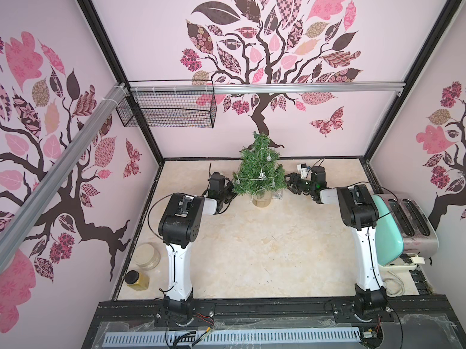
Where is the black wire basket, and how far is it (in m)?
(181, 108), 0.817 m
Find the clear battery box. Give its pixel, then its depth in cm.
(278, 197), 105.9 cm
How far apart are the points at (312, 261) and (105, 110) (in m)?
0.96
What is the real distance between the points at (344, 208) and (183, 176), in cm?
83.0
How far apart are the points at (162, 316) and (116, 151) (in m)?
0.64
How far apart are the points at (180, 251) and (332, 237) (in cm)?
64.4
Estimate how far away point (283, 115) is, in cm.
109.1
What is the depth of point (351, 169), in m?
1.19
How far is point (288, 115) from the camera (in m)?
1.09
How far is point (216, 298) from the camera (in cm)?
78.8
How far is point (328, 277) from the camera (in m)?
0.84
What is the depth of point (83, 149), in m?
0.67
